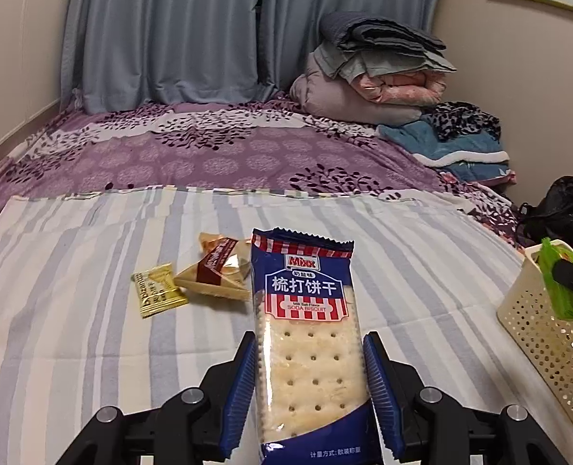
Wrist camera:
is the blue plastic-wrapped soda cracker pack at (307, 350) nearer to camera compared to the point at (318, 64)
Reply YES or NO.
YES
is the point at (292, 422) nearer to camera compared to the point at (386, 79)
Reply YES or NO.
YES
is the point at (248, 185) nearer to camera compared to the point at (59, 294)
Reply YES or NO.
NO
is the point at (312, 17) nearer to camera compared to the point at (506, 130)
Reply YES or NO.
NO
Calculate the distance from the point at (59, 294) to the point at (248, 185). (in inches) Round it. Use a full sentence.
Taking depth into account, the point at (59, 294) and the point at (248, 185) are 19 inches apart.
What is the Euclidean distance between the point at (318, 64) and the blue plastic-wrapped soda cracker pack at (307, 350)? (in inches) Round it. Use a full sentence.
The 3D distance between the point at (318, 64) and the blue plastic-wrapped soda cracker pack at (307, 350) comes to 55 inches.
